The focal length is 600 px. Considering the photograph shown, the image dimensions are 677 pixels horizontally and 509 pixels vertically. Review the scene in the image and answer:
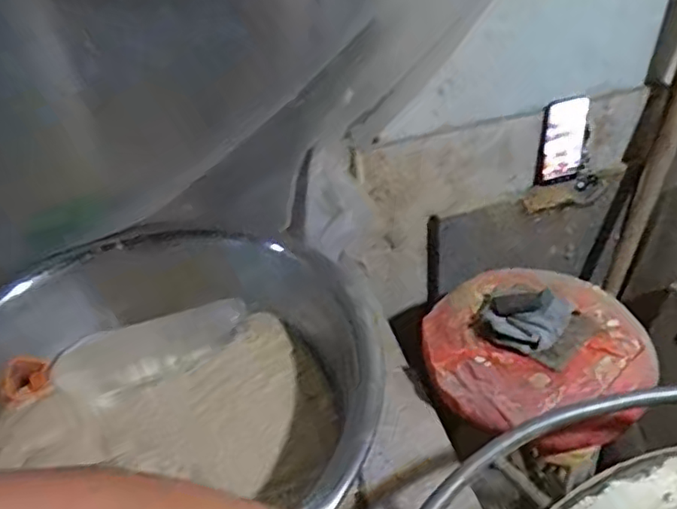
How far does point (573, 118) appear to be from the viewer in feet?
3.449

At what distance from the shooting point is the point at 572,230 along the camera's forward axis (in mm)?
1182

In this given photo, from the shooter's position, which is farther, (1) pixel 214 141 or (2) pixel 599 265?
(2) pixel 599 265

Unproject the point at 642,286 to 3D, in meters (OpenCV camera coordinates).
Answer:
(0.624, 0.066, 1.233)

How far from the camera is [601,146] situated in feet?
3.624

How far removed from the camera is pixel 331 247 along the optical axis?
3.244ft

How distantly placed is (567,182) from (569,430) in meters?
0.508

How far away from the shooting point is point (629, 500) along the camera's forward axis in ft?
1.796

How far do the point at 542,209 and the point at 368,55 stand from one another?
0.484 m

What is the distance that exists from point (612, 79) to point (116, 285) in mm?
916

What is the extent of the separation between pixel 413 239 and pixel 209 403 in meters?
0.473

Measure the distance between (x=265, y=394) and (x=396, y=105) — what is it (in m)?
0.480

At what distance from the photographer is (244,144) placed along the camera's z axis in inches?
35.17

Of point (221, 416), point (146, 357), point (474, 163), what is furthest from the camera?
point (474, 163)

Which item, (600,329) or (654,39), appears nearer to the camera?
(600,329)

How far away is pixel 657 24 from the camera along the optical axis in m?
1.011

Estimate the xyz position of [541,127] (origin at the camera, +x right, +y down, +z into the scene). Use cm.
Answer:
(35.3, -22.0, 104.1)

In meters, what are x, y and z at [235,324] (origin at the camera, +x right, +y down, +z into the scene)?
(-0.162, 0.111, 0.950)

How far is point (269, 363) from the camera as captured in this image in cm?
90.1

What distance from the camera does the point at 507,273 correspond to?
0.978 m

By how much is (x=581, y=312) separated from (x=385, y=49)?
481 mm

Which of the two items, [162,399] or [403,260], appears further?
[403,260]

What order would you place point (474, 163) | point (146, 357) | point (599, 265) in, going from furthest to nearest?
1. point (599, 265)
2. point (474, 163)
3. point (146, 357)
